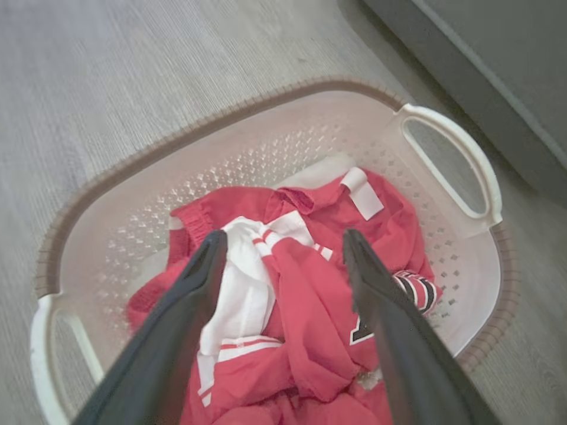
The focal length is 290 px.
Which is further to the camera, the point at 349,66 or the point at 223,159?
the point at 349,66

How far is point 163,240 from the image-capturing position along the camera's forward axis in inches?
10.99

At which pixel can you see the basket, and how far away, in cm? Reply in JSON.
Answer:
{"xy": [247, 153], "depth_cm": 26.6}

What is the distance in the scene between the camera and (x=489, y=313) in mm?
188

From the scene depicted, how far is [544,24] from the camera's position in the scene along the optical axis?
0.759 ft

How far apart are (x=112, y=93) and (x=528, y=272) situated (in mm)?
627

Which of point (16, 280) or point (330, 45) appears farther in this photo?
point (330, 45)

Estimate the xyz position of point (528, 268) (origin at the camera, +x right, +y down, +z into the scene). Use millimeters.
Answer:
(337, 78, 381)

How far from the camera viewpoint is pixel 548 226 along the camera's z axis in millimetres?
402

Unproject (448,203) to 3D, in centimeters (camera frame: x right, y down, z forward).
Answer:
(13.5, -0.7, 23.2)

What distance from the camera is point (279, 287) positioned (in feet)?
0.657

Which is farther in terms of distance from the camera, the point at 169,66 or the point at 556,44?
the point at 169,66

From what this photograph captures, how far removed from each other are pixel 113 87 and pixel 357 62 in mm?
365

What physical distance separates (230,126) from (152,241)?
0.423 feet

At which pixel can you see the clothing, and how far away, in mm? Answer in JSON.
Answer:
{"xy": [300, 296], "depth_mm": 191}

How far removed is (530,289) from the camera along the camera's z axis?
37.2 centimetres

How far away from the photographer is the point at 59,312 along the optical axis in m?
0.179

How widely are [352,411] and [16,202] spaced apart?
0.422 metres

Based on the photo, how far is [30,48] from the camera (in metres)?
0.407
